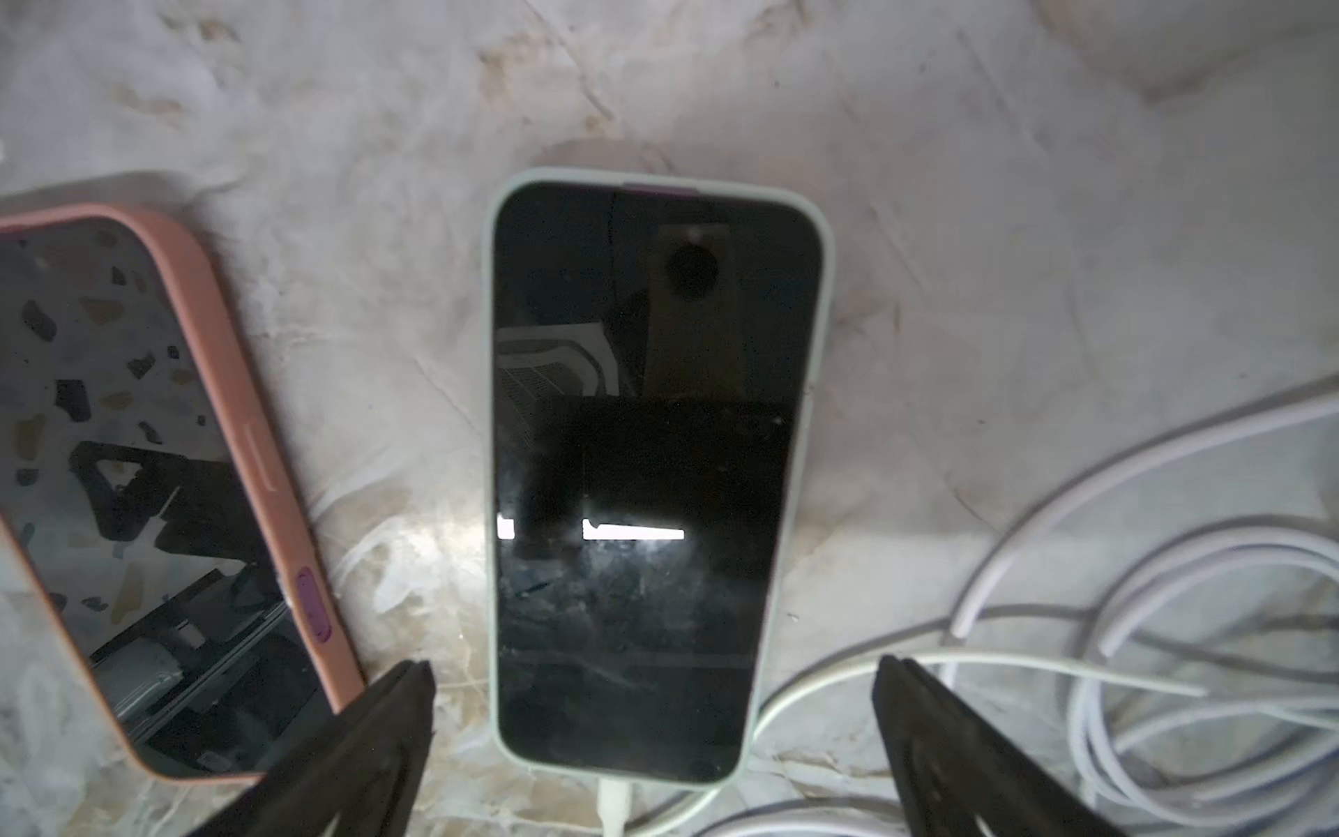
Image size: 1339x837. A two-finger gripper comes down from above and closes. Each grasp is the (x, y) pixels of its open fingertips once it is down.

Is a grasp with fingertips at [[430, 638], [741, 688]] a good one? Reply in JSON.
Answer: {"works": false, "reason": "finger_hits_object"}

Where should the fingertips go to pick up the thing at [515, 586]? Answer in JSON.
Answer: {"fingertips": [[467, 502], [812, 541]]}

